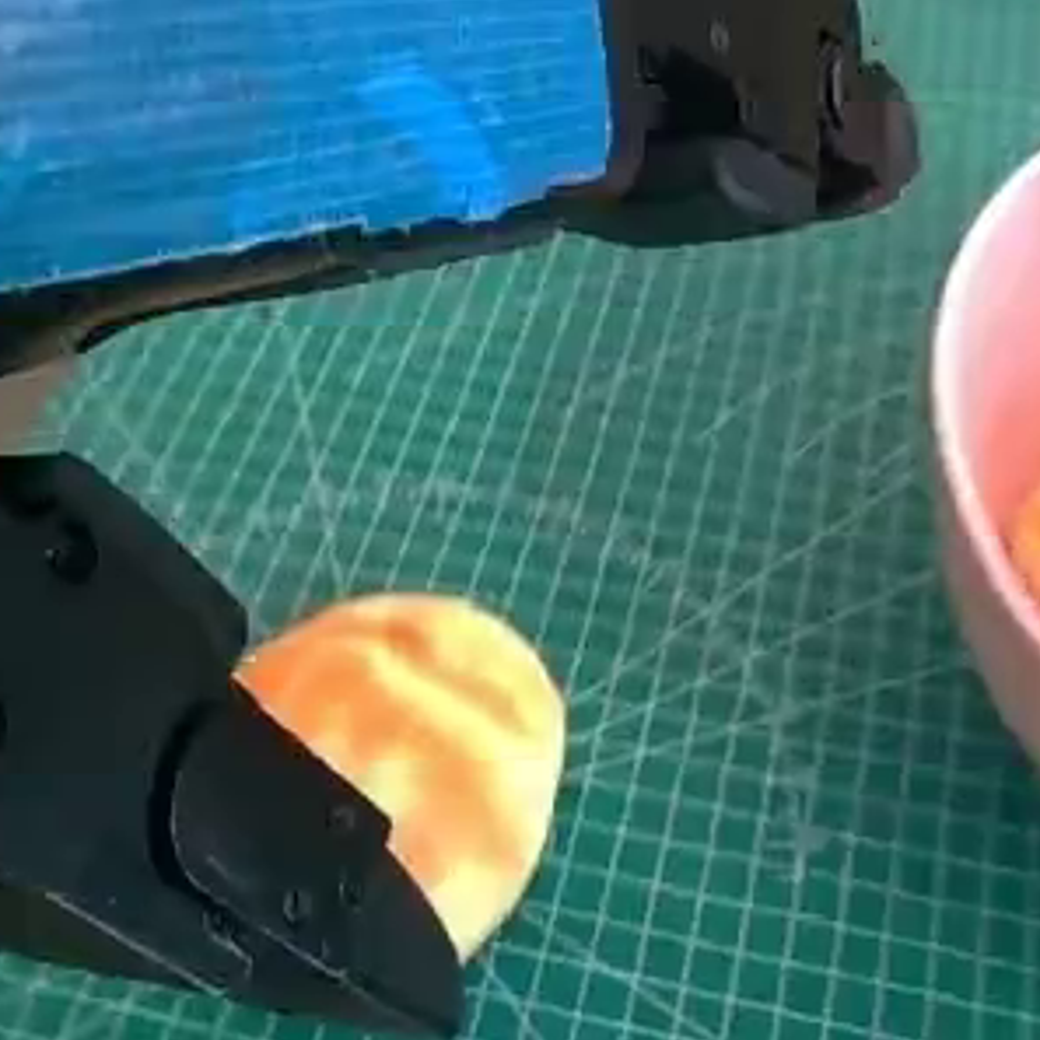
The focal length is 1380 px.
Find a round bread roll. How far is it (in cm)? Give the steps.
Location: (421, 698)
Endpoints: (340, 605), (537, 855)
Apparent span = √((537 - 340)² + (855 - 605)²) = 318 px
Physical span ≈ 6.3 cm
Depth = focal length × physical span / apparent span = 1380 × 6.3 / 318 = 27.3 cm
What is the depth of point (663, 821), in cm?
29.3
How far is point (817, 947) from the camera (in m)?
0.277
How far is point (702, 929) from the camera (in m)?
0.279
